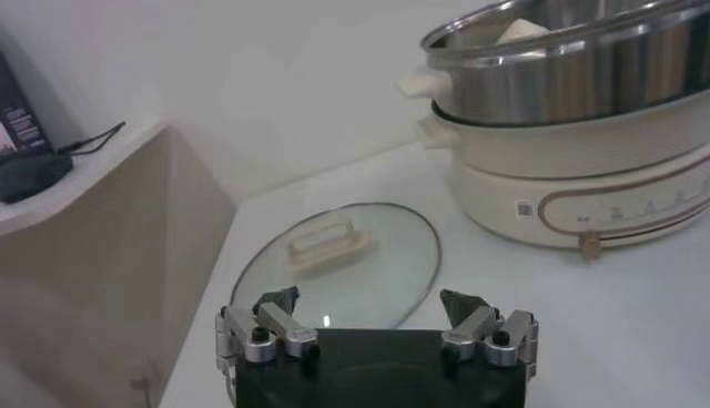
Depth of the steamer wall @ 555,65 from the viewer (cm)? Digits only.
27.5
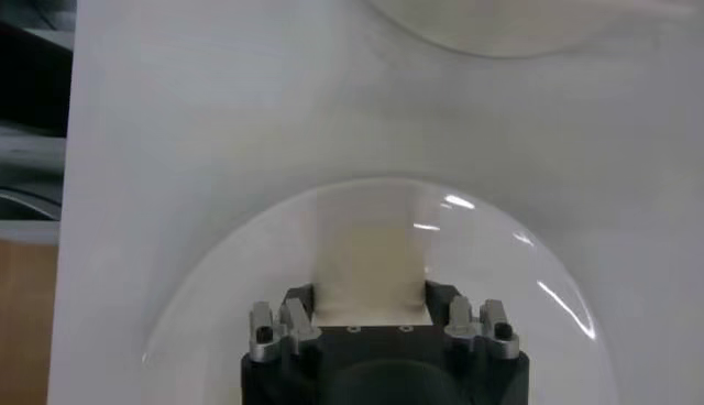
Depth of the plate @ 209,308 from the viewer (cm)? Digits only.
22.7
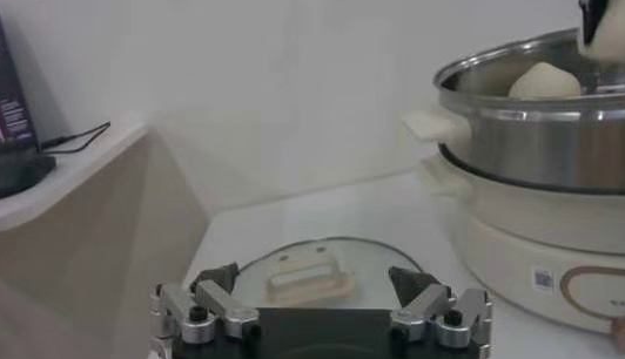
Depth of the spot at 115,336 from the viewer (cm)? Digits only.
87.8
